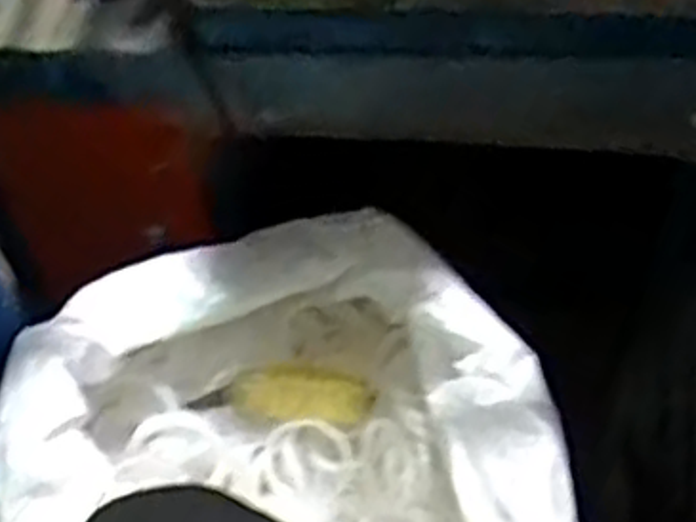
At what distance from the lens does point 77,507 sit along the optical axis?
0.64m

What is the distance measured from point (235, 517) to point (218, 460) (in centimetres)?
27.0

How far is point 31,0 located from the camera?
2.602 ft

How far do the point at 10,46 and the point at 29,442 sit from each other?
28.0 centimetres

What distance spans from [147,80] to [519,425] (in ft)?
1.13

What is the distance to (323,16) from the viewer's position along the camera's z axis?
2.427 ft

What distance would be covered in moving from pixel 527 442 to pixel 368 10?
301 mm

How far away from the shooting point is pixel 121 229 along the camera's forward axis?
0.94m

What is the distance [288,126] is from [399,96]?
0.09 meters

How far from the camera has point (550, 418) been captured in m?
0.69

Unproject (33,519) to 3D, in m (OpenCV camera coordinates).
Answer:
(-0.186, 0.153, 0.645)

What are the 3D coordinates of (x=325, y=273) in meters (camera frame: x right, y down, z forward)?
(-0.016, 0.009, 0.774)

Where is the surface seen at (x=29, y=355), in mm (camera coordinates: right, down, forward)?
(-202, 60, 696)

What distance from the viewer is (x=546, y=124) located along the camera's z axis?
78.7 centimetres

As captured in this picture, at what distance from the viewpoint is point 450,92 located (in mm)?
773

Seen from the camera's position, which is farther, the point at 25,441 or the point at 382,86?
the point at 382,86

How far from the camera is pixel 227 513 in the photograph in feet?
1.70

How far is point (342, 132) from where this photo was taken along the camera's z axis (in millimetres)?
811

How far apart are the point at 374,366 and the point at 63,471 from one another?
0.27 metres

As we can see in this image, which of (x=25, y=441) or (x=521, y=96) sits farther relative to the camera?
(x=521, y=96)
